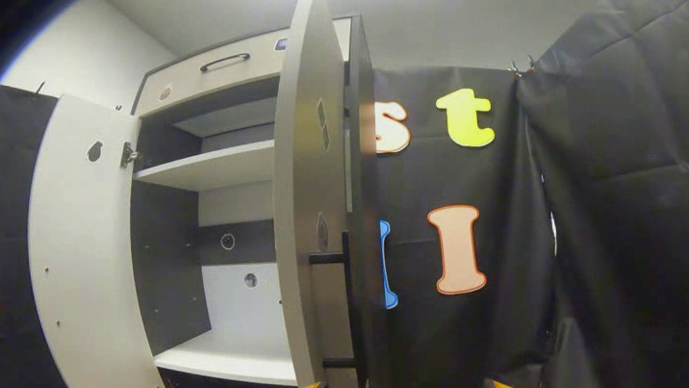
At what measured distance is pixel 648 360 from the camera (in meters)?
0.32

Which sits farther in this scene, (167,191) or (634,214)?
(167,191)

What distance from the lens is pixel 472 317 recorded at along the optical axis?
847mm

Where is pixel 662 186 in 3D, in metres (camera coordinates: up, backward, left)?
(0.069, -0.366, -0.608)

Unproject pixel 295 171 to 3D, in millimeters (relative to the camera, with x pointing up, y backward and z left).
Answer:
(19, -218, 35)

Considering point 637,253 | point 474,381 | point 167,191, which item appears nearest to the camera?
point 637,253

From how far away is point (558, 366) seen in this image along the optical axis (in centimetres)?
64.9

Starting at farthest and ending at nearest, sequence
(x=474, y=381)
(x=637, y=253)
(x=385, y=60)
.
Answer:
1. (x=385, y=60)
2. (x=474, y=381)
3. (x=637, y=253)

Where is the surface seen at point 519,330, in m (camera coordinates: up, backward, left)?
(-0.492, -0.790, -0.565)

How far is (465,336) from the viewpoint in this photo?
2.729ft

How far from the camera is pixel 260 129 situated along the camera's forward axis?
2.658ft

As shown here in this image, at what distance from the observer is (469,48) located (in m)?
1.15

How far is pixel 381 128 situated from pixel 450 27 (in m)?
0.74

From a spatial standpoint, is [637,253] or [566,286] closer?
[637,253]

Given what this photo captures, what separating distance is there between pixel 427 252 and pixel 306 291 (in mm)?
750

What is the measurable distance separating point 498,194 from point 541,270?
0.32 meters

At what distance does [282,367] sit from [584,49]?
1.15m

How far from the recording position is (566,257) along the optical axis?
752mm

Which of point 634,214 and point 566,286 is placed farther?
point 566,286

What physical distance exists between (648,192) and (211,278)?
3.586 ft

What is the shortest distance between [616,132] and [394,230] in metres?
0.70

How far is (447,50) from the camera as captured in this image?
116.3cm

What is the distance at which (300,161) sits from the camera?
9.15 inches
